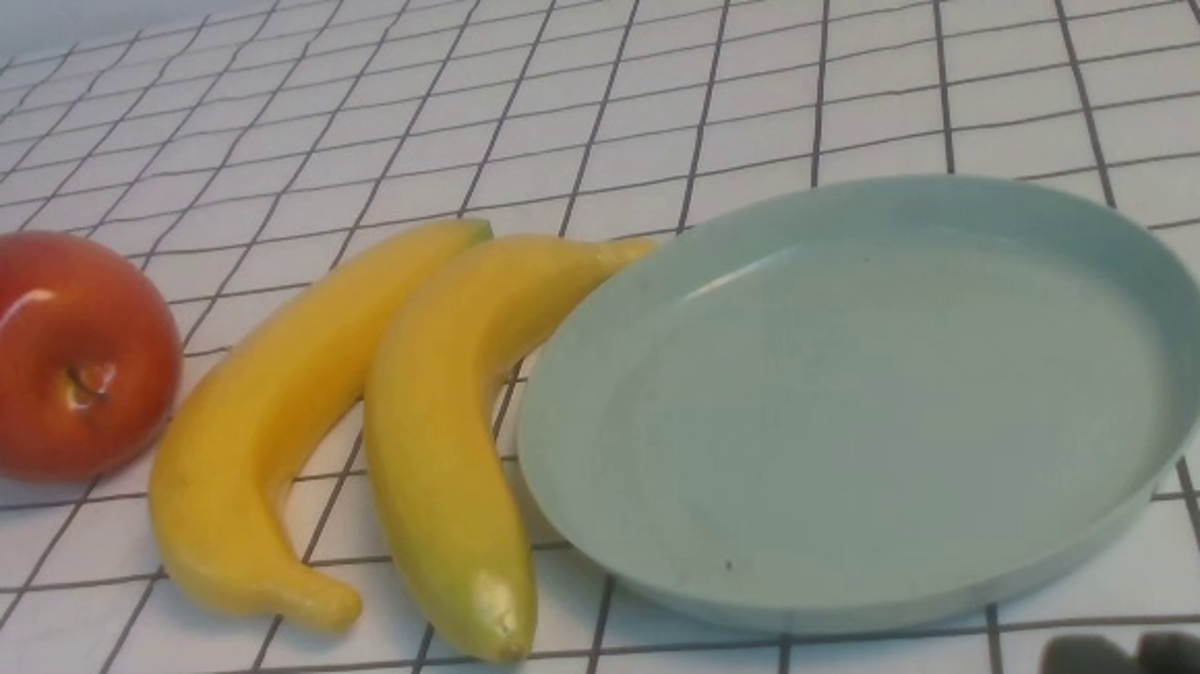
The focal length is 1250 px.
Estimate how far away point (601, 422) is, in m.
0.357
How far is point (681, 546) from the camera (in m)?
0.312
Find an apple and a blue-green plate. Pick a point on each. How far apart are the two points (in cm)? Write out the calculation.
Apple: pixel (90, 338), depth: about 40.0 cm
Blue-green plate: pixel (872, 402), depth: about 33.6 cm
Gap across the image: about 23.8 cm
Depth gap = 40.0 - 33.6 = 6.4 cm
Total distance = sqrt(gap across the image^2 + depth gap^2) = sqrt(23.8^2 + 6.4^2) = 24.6 cm
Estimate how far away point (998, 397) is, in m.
0.324
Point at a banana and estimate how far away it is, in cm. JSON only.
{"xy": [245, 431], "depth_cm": 36.6}
